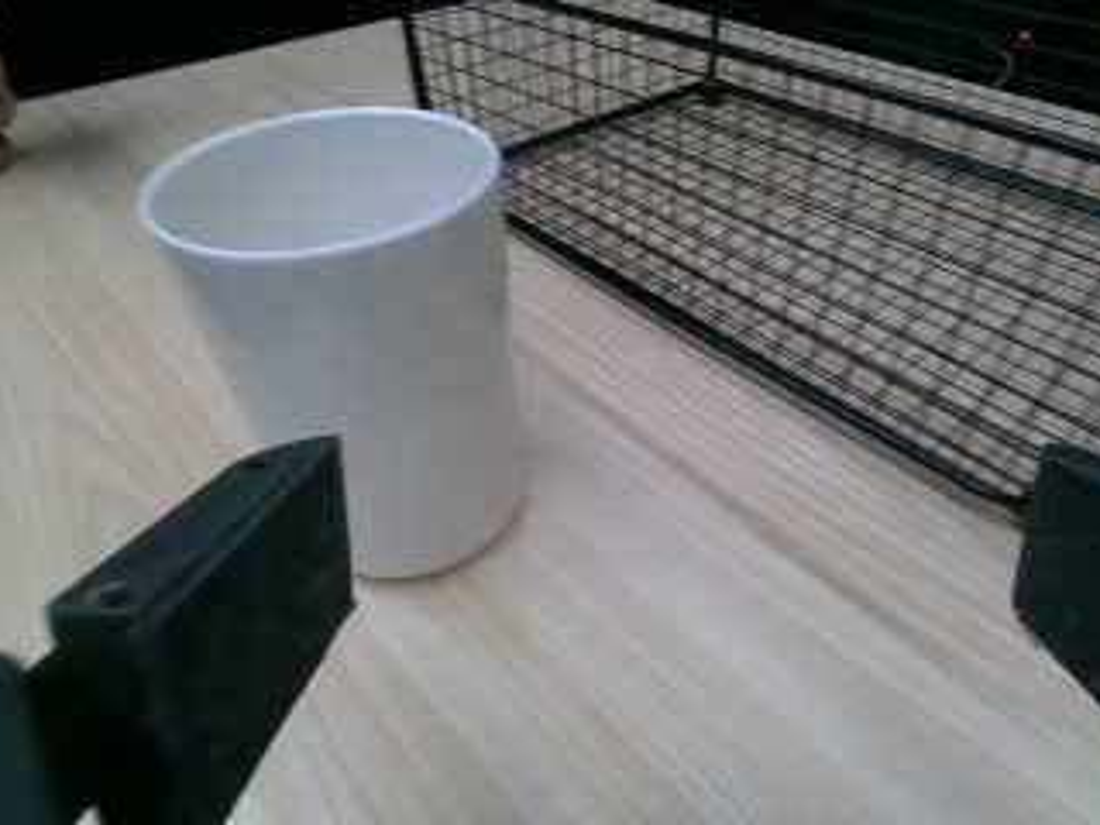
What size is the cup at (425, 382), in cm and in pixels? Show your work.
Physical size: about 11.8 cm
Opposite edges: (283, 119), (505, 530)
Size in the image = sqrt((505 - 283)^2 + (530 - 119)^2) = 467 px
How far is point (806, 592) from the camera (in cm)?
19.6
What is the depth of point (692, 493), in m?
0.223
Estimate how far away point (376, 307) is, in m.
0.141
